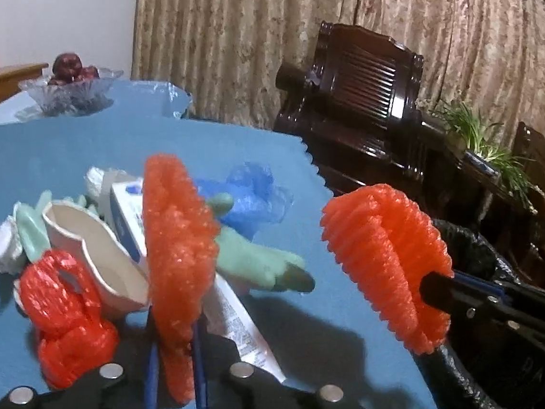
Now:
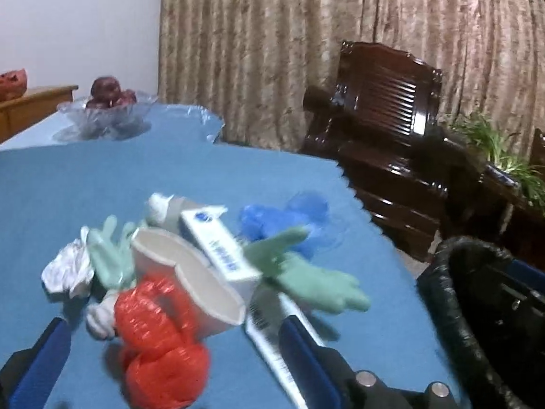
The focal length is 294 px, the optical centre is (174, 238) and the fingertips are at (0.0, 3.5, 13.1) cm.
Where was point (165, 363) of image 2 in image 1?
[65, 343]
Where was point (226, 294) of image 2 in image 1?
[134, 270]
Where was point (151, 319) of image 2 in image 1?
[51, 295]
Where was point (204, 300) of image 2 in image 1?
[105, 275]
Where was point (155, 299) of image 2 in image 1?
[56, 274]
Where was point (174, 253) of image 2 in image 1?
[83, 227]
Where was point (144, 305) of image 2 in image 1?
[43, 281]
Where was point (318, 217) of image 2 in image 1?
[263, 190]
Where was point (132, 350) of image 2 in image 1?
[37, 326]
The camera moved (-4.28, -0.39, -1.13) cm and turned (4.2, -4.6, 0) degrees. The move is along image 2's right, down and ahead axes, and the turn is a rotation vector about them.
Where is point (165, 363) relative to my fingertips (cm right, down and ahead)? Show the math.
In image 1: (65, 343)
Lens distortion: too large to triangulate
Estimated depth ≈ 16.1 cm
Right of the camera ≈ -0.5 cm
Down from the camera ≈ 7.3 cm
From the fingertips = (right, down, depth) − fingertips = (-0.5, 7.3, 16.1) − (0.0, 3.5, 13.1) = (-0.5, 3.8, 3.0) cm
If I closed now, would that point be between the fingertips? no
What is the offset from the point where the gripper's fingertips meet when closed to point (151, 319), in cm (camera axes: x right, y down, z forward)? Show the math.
In image 1: (51, 295)
Lens distortion: too large to triangulate
Estimated depth ≈ 16.7 cm
Right of the camera = (x − centre x) × depth / focal length = (151 − 174) × 16.7 / 294 = -1.3 cm
Down from the camera = (y − centre y) × depth / focal length = (319 − 238) × 16.7 / 294 = 4.6 cm
From the fingertips = (right, down, depth) − fingertips = (-1.3, 4.6, 16.7) − (0.0, 3.5, 13.1) = (-1.3, 1.1, 3.6) cm
If I closed now, would that point be between the fingertips? no
